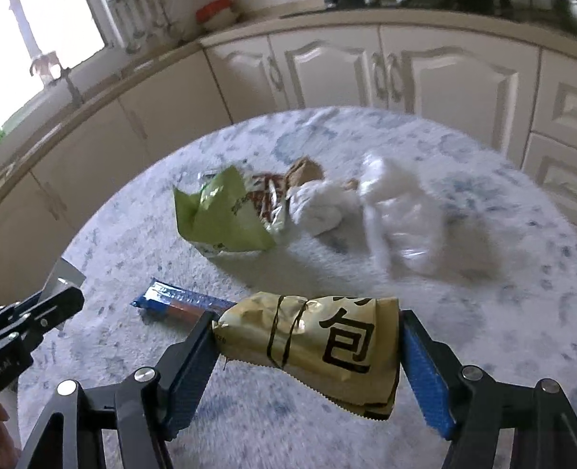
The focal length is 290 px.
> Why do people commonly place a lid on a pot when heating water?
A lid traps heat and steam, so the water heats more quickly.
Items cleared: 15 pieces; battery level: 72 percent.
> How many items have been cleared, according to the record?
15 pieces
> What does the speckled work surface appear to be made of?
It appears to be made of stone or a stone-like material.
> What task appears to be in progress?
Picking up litter
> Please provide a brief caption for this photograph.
A black gripper reaches toward crumpled items scattered on a speckled countertop in a kitchen.
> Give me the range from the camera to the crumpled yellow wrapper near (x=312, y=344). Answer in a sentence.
It's about 9.1 cm away.
